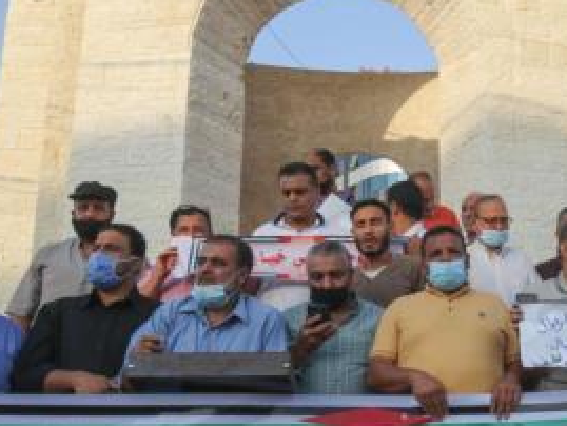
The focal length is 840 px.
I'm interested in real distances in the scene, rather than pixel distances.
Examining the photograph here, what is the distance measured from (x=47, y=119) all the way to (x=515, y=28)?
6373 millimetres

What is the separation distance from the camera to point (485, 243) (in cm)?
496

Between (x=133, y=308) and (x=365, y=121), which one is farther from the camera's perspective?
(x=365, y=121)

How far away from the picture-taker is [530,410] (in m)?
2.94

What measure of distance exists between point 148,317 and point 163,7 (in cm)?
744

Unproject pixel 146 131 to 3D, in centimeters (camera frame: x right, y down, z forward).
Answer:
(-149, -91, 1060)

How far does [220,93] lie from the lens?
11310 millimetres

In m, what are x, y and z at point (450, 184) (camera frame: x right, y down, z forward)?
(2.21, -0.38, 10.97)

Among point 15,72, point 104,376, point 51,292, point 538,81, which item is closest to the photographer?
point 104,376

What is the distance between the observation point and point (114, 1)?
441 inches

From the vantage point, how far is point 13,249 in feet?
40.2

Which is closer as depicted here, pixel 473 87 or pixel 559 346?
pixel 559 346

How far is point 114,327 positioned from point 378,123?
1117 centimetres

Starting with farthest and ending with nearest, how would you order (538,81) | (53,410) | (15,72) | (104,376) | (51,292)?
1. (15,72)
2. (538,81)
3. (51,292)
4. (104,376)
5. (53,410)

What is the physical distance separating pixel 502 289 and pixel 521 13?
709cm

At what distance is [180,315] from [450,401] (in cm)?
137

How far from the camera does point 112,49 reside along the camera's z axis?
11.0 metres

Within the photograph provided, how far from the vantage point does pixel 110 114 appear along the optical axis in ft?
35.3

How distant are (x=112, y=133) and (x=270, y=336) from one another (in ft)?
24.0

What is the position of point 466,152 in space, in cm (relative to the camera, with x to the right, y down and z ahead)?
(238, -78, 1074)

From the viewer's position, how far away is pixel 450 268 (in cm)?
367

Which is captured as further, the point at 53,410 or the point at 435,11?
the point at 435,11

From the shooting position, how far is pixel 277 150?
1500 cm
